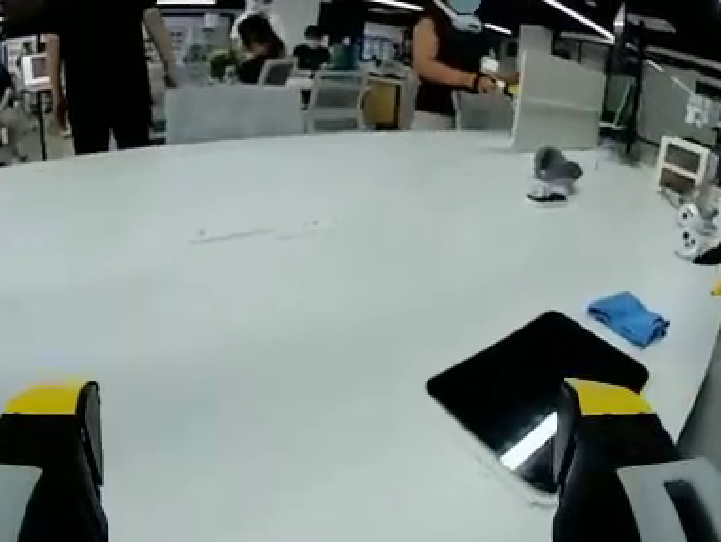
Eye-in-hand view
[request] Say the depth of the spot at pixel x=187, y=371. [inches]
[reply] 13.4 inches
[request] For this image, determine the depth of the spot at pixel x=234, y=2. [inches]
[reply] 226.2 inches
[request] Is it the case that the spot at pixel x=333, y=53 is closer to the camera than the spot at pixel x=134, y=378? Return a boolean.
[reply] false
[request] Camera-to-spot at pixel x=606, y=220 range in inches?
[reply] 31.4 inches
